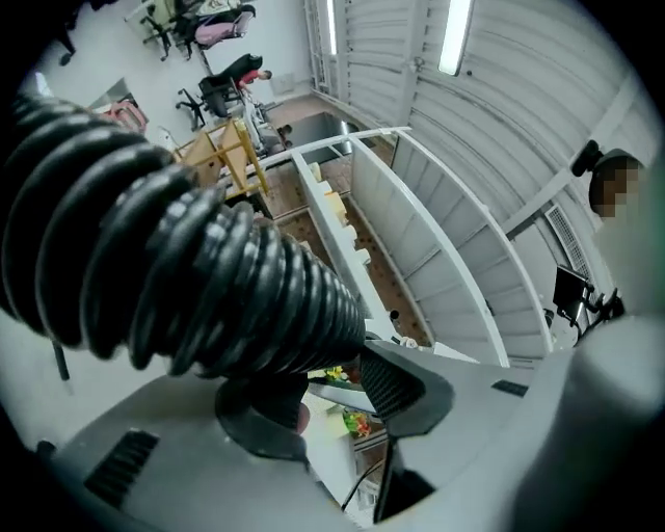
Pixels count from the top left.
Looking through the camera, the point at <462, 197> is about 78.6 centimetres away.
Seen from the camera, the point at <418, 327> lies at a depth of 108.3 centimetres.
The estimated depth of the point at <476, 213> from the camera is 73.9 centimetres.
